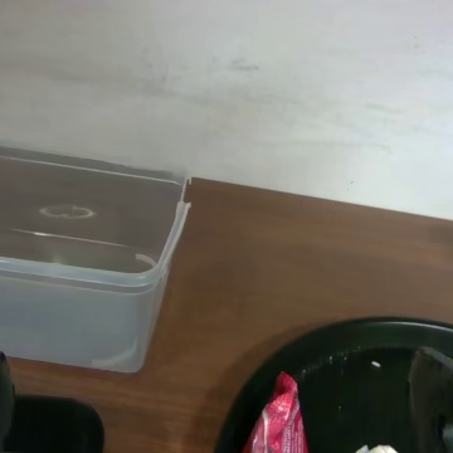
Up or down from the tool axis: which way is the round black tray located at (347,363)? down
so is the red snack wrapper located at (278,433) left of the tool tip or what no
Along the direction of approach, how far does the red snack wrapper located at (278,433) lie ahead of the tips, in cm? approximately 8.6 centimetres
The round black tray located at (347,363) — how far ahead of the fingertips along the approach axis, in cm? approximately 17.7 centimetres
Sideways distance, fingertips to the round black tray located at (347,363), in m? right by 0.108 metres
